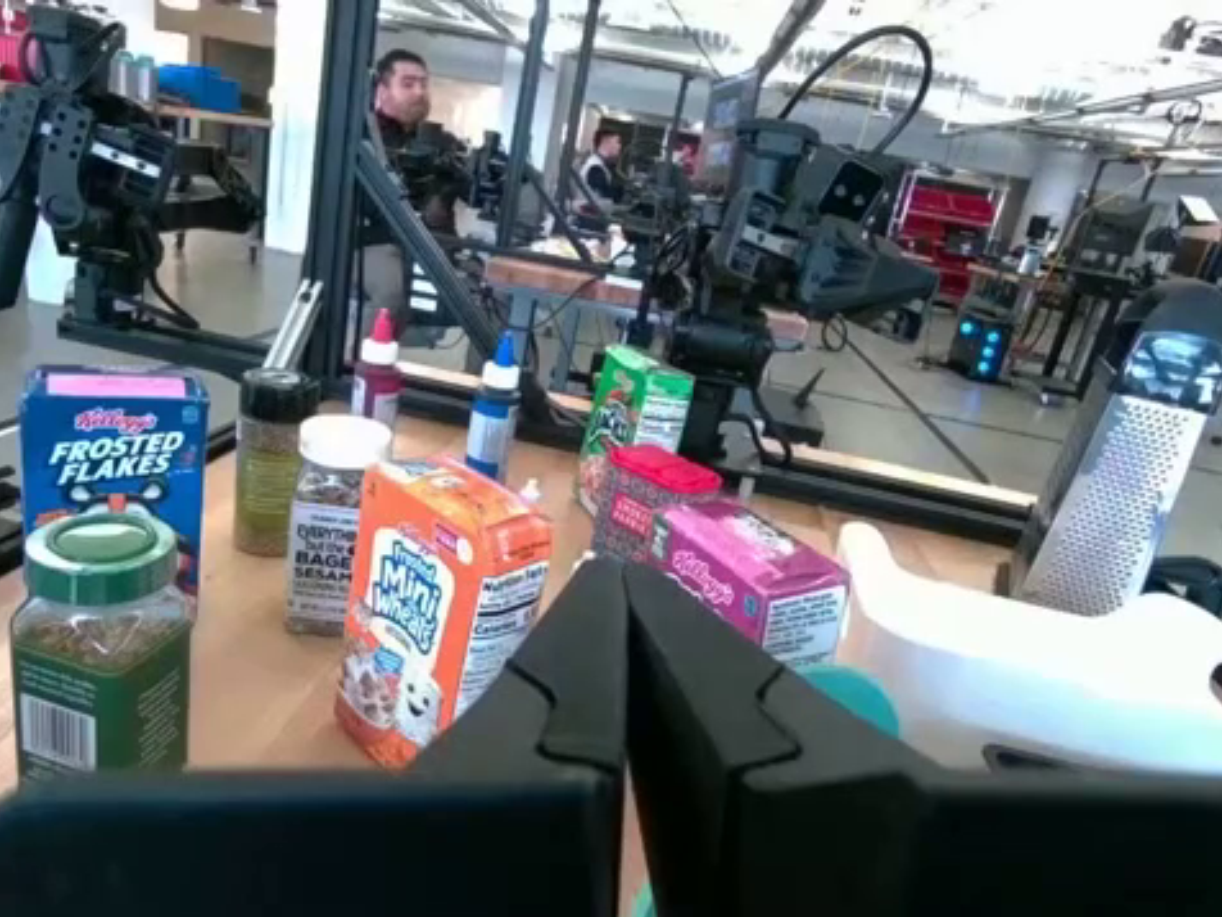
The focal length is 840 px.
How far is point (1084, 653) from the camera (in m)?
0.447
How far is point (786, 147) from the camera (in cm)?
58.5
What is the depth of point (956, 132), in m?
4.922
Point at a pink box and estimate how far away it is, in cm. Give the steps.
Pixel: (768, 581)
Opposite edges: (656, 517), (839, 631)
Apparent span = sqrt((839 - 656)^2 + (631 - 517)^2) = 216 px
Physical span ≈ 8.1 cm
Depth = focal length * physical span / apparent span = 840 * 8.1 / 216 = 31.5 cm
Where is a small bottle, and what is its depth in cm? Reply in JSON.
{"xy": [376, 399], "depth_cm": 64.3}
